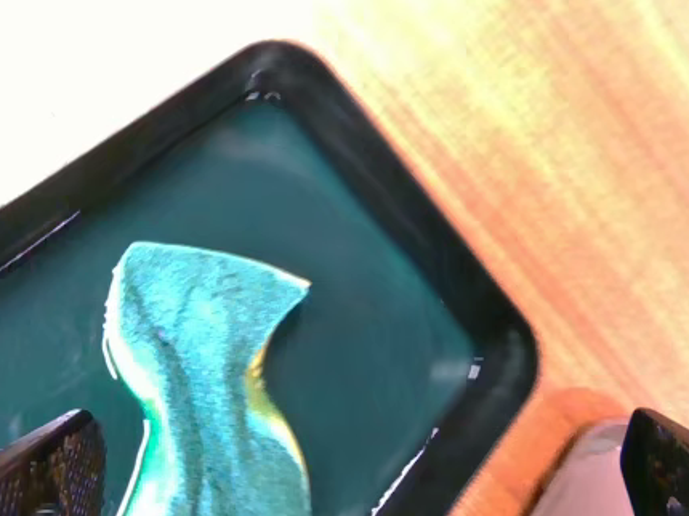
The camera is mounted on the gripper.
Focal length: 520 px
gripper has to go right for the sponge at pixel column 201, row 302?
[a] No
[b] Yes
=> [a] No
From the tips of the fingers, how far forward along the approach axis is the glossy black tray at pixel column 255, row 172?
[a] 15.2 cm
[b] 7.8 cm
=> [a] 15.2 cm
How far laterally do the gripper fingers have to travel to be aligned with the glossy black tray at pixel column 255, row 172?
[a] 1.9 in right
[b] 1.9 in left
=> [b] 1.9 in left
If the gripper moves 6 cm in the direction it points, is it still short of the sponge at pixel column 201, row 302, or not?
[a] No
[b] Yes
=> [b] Yes
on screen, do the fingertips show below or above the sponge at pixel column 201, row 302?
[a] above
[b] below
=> [b] below
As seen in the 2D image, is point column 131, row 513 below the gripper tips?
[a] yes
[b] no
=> [a] yes
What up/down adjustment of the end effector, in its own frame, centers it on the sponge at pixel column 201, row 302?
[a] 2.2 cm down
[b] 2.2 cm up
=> [a] 2.2 cm down
